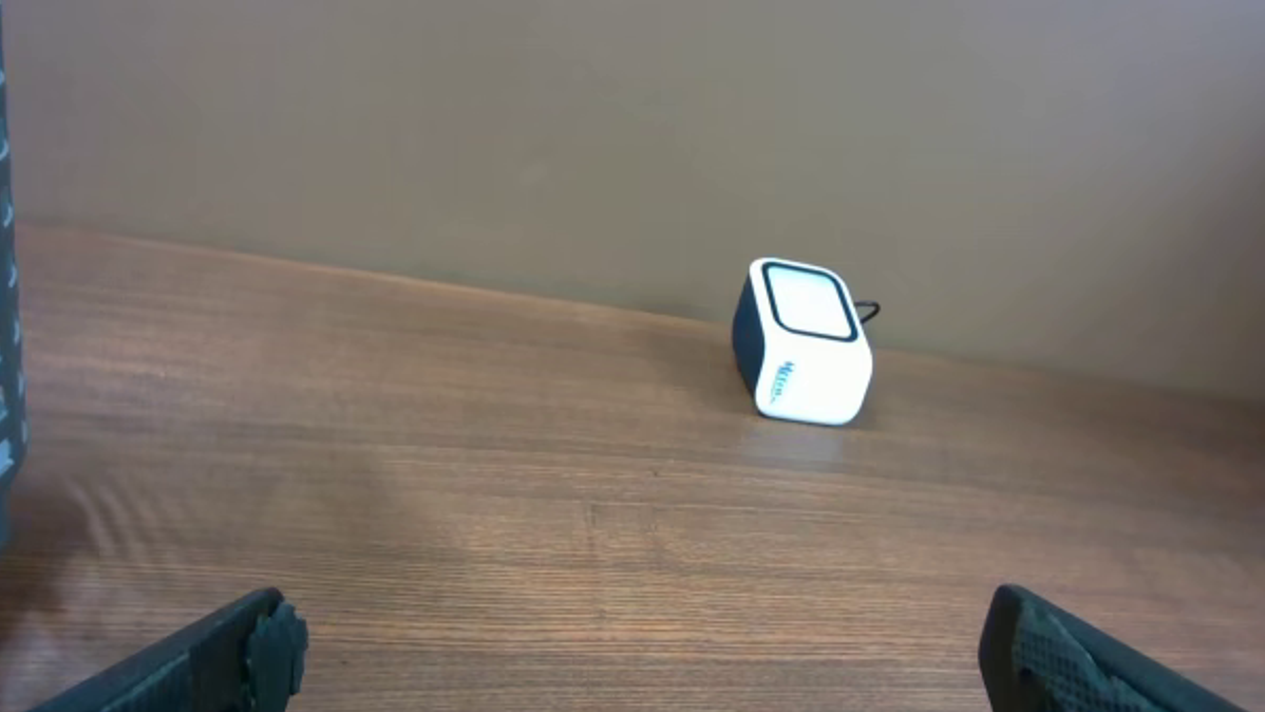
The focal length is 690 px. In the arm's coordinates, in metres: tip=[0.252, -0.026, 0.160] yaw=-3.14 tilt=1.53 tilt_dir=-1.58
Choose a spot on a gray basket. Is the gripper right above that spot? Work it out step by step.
Gray basket: pixel (3, 453)
Spot straight below the gripper: below the image
Error right in the image: about -0.219 m
Error up in the image: about 0.143 m
Image right, in the arm's axes = (cos(yaw), sin(yaw)) = (cos(-3.14), sin(-3.14)) = (-1.000, -0.002)
Image up, in the arm's axes = (-sin(yaw), cos(yaw)) = (0.002, -1.000)
Move = error right * image right + error up * image up = -0.219 * (-1.000, -0.002) + 0.143 * (0.002, -1.000) = (0.219, -0.143) m
New position = tip + move = (0.252, -0.026) + (0.219, -0.143) = (0.471, -0.169) m
Length of the move = sqrt(0.219^2 + (-0.143)^2) = 0.262 m
Lined up (within 0.02 m)? 0.262 >= 0.02, so no
